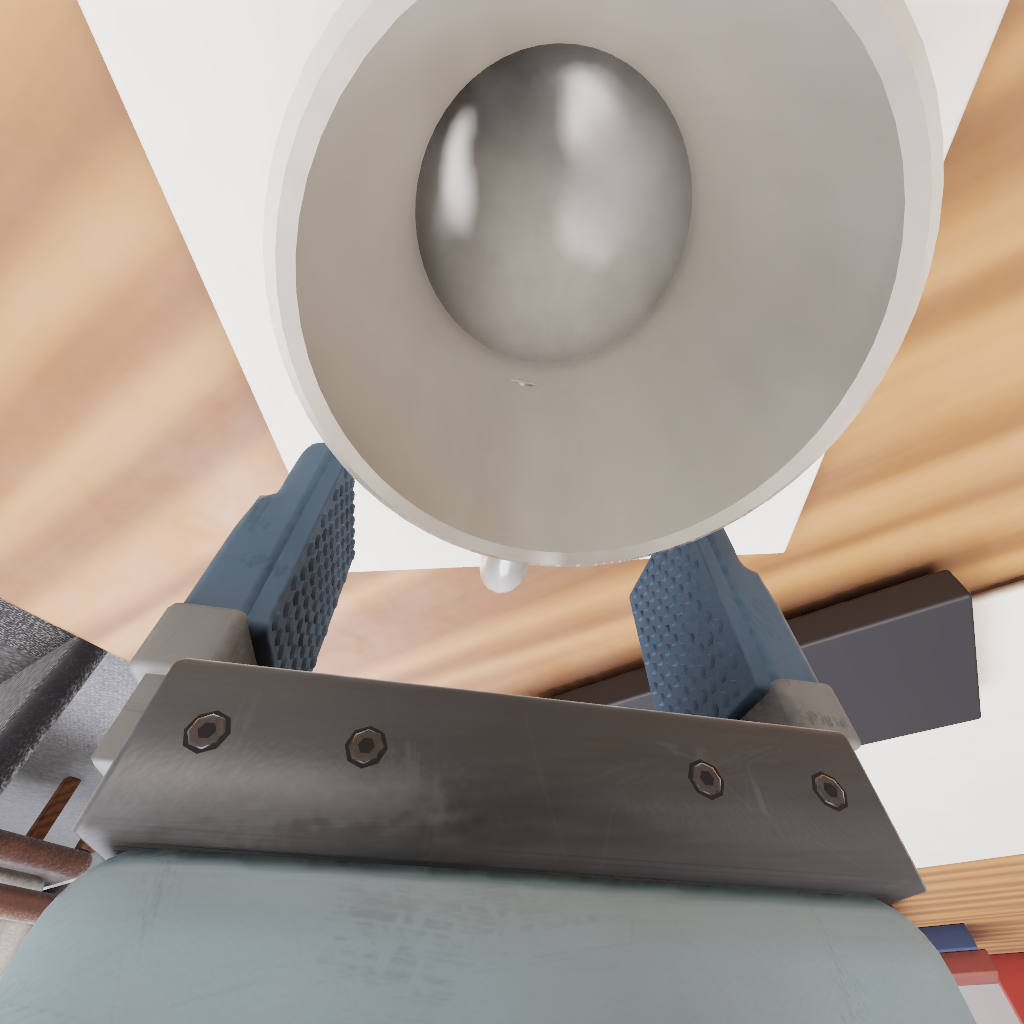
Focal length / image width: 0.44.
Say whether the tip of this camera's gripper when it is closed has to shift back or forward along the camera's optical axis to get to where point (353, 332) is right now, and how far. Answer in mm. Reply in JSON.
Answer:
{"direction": "back", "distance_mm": 42}

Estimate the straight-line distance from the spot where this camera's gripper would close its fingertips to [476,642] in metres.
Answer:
0.18

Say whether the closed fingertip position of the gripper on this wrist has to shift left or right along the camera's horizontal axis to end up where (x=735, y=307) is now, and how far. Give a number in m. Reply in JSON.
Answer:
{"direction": "right", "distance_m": 0.051}

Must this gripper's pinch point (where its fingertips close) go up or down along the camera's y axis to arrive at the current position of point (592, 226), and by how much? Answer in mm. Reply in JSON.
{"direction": "up", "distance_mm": 86}

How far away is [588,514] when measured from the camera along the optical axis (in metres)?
0.10

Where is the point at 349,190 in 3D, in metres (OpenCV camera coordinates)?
(-0.025, -0.050, 0.076)

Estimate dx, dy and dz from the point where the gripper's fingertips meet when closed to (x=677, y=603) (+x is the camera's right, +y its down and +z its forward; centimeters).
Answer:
(4.1, 1.7, -1.4)

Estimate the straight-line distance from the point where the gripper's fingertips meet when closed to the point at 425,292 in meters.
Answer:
0.07

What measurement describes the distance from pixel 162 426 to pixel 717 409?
213 millimetres

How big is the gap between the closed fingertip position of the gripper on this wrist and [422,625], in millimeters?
175

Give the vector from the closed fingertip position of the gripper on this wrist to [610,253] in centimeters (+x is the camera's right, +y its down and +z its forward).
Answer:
(3.0, -8.1, 1.1)

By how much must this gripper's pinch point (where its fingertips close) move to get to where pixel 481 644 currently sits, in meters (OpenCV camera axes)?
(-0.018, 0.077, 0.167)

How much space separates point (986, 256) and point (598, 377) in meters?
0.14

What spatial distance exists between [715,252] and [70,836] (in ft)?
13.95

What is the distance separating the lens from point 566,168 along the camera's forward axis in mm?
129

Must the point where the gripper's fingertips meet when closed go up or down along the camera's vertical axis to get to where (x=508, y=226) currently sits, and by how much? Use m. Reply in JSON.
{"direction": "up", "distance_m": 0.087}

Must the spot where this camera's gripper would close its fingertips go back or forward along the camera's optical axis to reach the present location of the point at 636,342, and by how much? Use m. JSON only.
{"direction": "forward", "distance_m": 0.018}

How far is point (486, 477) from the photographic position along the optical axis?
0.11 meters

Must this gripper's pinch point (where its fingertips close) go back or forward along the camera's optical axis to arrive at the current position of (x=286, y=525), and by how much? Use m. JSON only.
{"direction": "back", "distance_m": 0.042}

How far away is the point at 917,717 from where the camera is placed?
11.81 inches
